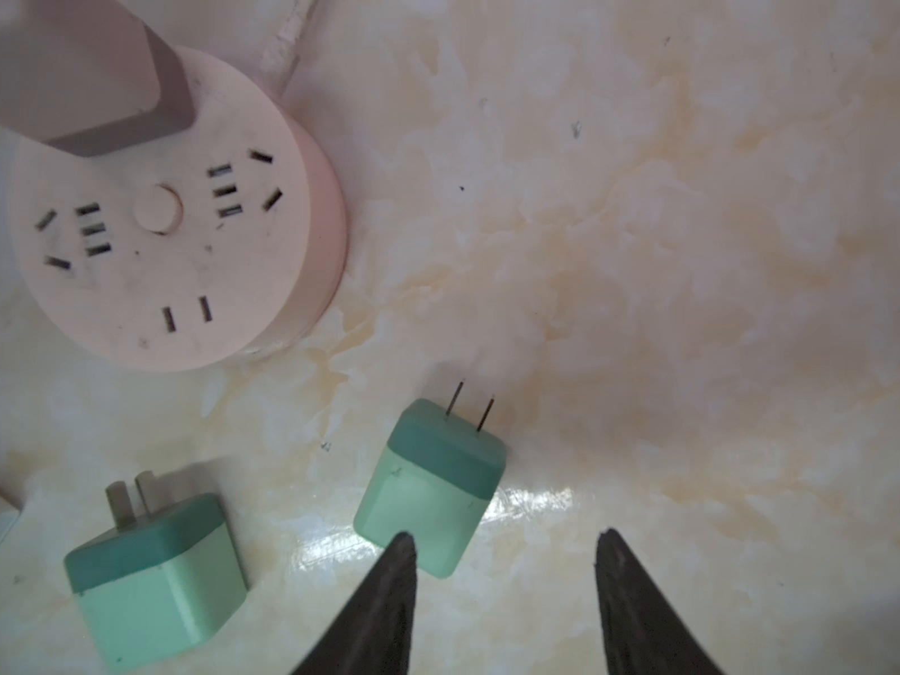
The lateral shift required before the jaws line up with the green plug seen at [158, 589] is 5 inches to the left.
